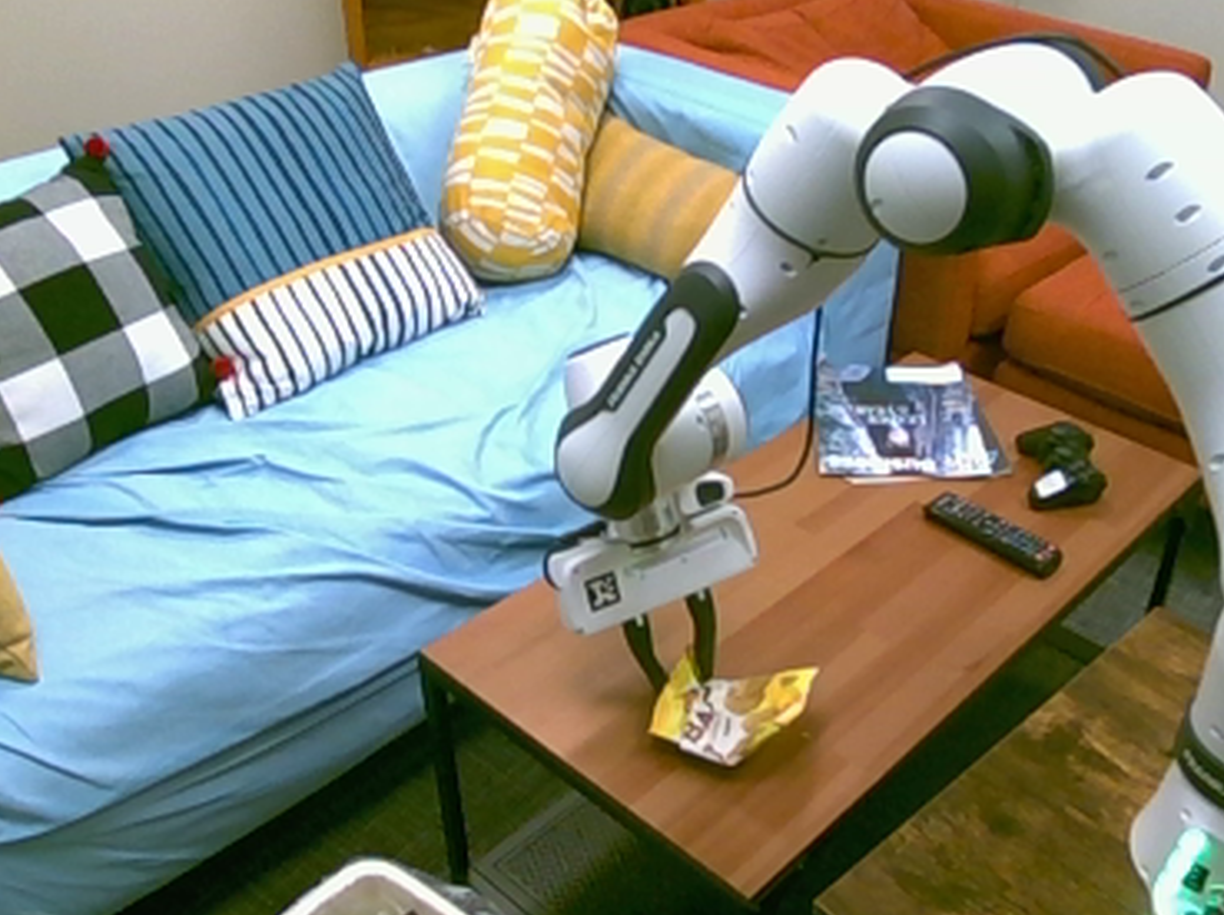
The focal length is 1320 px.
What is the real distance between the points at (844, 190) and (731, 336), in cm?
13.7
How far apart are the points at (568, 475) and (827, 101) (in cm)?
36.7
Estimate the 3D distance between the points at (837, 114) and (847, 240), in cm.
9.1
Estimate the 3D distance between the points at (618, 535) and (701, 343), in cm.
28.5
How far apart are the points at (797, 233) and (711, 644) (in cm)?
48.1
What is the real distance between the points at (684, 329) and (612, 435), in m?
0.115
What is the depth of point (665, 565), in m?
1.236
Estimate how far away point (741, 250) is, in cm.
95.2
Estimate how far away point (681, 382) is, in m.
0.990
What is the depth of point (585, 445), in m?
1.056
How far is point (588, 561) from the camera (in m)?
1.201
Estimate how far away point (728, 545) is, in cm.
126.2
